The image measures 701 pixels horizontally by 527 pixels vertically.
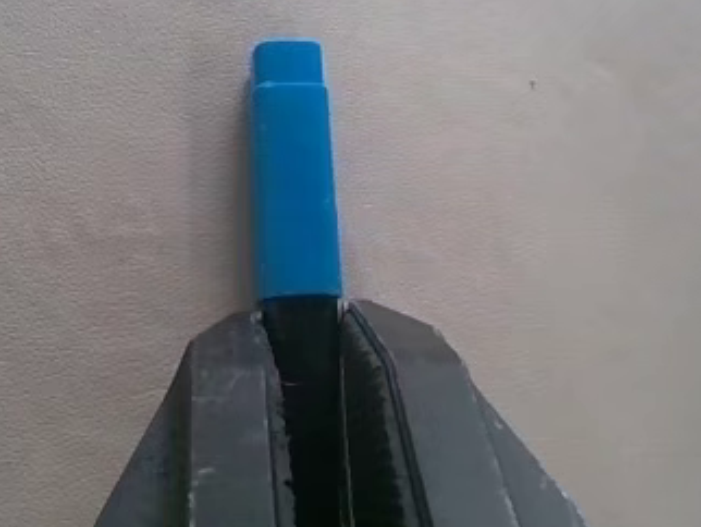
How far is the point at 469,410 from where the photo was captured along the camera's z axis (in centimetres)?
7.5

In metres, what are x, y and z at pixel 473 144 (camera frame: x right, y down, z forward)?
(0.016, -0.015, 0.115)

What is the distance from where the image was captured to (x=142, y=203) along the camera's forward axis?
3.95 inches

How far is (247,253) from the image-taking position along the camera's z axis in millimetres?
103

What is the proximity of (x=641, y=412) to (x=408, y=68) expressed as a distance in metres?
0.053

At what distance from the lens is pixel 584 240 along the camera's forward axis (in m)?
0.117

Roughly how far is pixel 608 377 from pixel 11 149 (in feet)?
0.259

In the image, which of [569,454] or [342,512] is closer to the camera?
[342,512]

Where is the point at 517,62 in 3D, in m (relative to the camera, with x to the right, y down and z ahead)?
(0.022, -0.027, 0.121)

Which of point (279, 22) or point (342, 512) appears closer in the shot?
point (342, 512)

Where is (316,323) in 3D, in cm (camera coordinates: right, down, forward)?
(-0.4, 0.7, 10.0)

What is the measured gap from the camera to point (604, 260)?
11.8 centimetres

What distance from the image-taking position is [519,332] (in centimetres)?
11.0

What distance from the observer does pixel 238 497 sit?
64mm

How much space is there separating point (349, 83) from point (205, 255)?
3.0 centimetres

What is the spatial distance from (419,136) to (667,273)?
0.038 m

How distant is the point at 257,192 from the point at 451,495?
1.93 inches

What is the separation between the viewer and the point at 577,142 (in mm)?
121

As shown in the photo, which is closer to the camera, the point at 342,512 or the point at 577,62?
the point at 342,512

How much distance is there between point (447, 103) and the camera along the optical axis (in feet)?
0.379

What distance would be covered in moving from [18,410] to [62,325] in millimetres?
11
